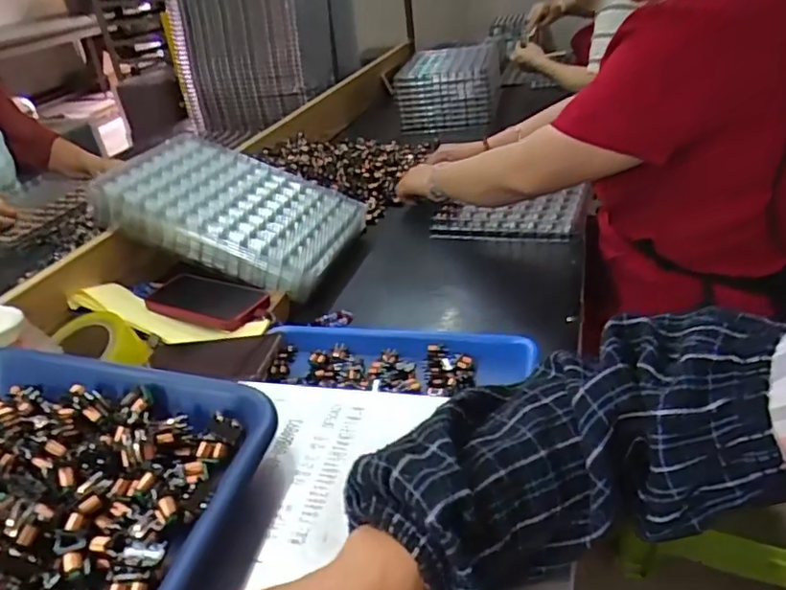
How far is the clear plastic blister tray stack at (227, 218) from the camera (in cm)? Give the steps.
Endpoints: (108, 171), (335, 259)
Actual span ≈ 37.3 cm
Span in pixels = √((335 - 108)² + (259 - 171)²) = 243 px
Focal length ≈ 600 px
Depth = focal length × actual span / span in pixels = 600 × 37.3 / 243 = 92.1 cm
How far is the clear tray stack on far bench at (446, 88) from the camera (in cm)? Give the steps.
Endpoints: (392, 84), (500, 84)
Actual span ≈ 27.3 cm
Span in pixels = 500 - 392 = 108 px
Depth = focal length × actual span / span in pixels = 600 × 27.3 / 108 = 151.7 cm
